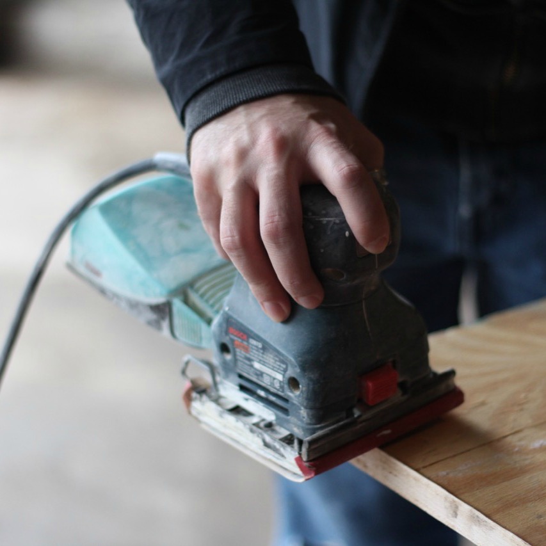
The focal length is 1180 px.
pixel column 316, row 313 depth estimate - 0.684 m
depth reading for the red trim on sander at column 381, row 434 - 0.699 m
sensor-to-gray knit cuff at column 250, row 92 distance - 0.700 m
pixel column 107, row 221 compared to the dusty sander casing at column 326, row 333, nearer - the dusty sander casing at column 326, row 333
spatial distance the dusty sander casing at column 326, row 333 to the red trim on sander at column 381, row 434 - 0.072 m
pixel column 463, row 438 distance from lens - 0.701 m
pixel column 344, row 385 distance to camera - 0.691 m
